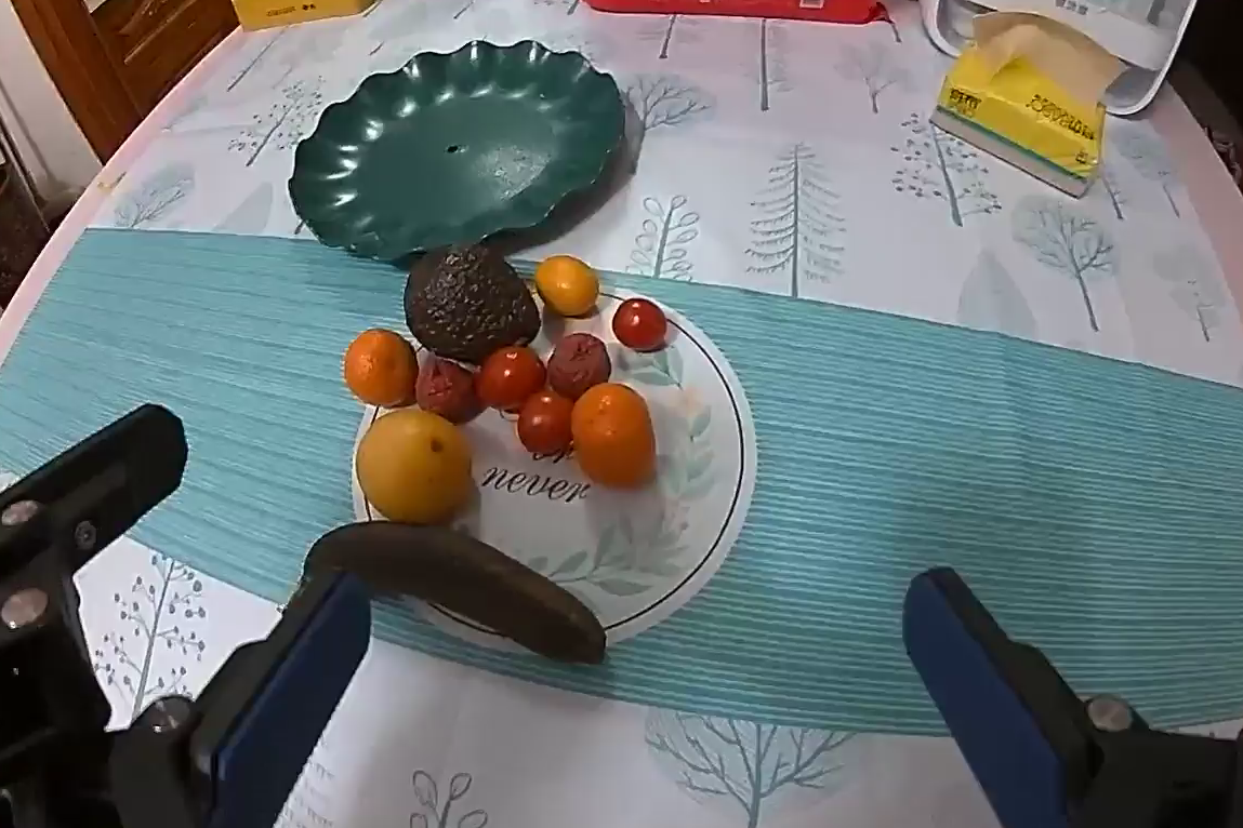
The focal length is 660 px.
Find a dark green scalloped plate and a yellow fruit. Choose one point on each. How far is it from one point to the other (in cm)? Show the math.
Dark green scalloped plate: at (468, 144), depth ≈ 43.8 cm
Yellow fruit: at (414, 461), depth ≈ 27.0 cm
Difference in the image plane ≈ 20.5 cm
Depth difference = 43.8 - 27.0 = 16.8 cm
Straight-line distance = √(difference in the image plane² + depth difference²) = √(20.5² + 16.8²) = 26.5 cm
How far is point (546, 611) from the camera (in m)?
0.25
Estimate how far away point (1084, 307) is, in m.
0.36
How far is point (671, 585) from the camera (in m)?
0.28
